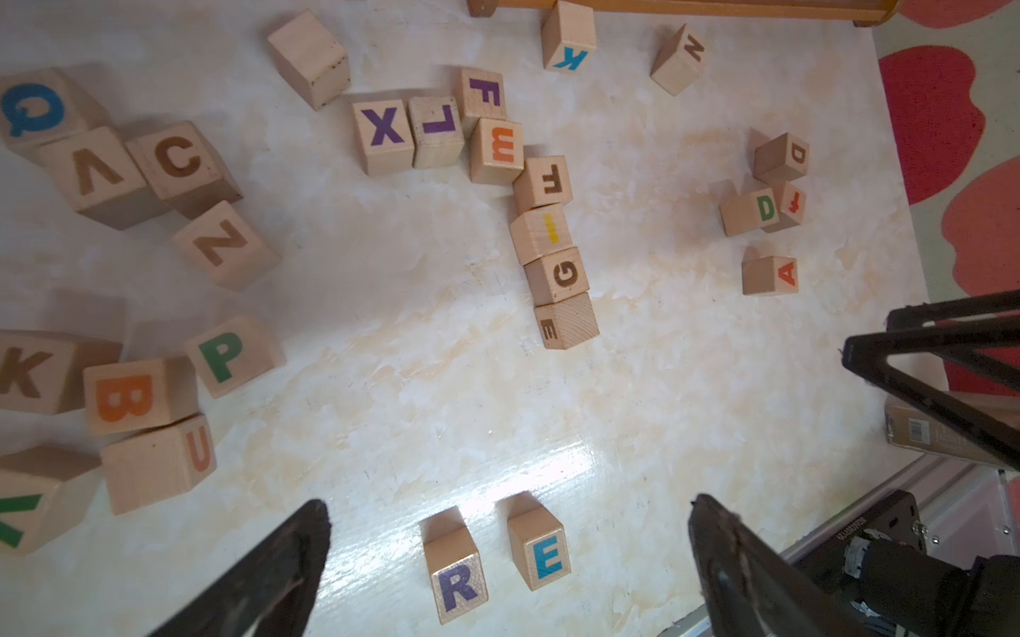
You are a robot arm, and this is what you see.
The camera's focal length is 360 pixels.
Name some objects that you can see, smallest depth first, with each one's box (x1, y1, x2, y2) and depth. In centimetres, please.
- wooden letter block: [100, 415, 217, 515], 16.1 cm
- wooden letter block: [84, 356, 199, 436], 16.2 cm
- wooden letter block: [36, 126, 167, 230], 16.4 cm
- wooden letter block: [126, 122, 242, 219], 17.5 cm
- wooden letter block: [184, 316, 285, 398], 17.5 cm
- wooden letter block: [171, 201, 280, 291], 17.8 cm
- wooden letter block: [268, 10, 351, 110], 19.7 cm
- wooden letter block: [423, 527, 488, 624], 20.4 cm
- wooden letter block: [352, 99, 415, 176], 20.8 cm
- wooden letter block: [409, 96, 465, 169], 21.7 cm
- wooden letter block: [507, 506, 571, 591], 22.1 cm
- wooden letter block: [470, 118, 524, 185], 22.9 cm
- wooden letter block: [535, 292, 600, 350], 23.6 cm
- wooden letter block: [524, 247, 589, 306], 23.7 cm
- wooden letter block: [513, 156, 573, 213], 23.8 cm
- wooden letter block: [541, 0, 596, 72], 25.4 cm
- wooden letter block: [651, 24, 708, 96], 28.9 cm
- wooden letter block: [742, 256, 799, 296], 31.0 cm
- wooden letter block: [753, 133, 810, 185], 31.8 cm

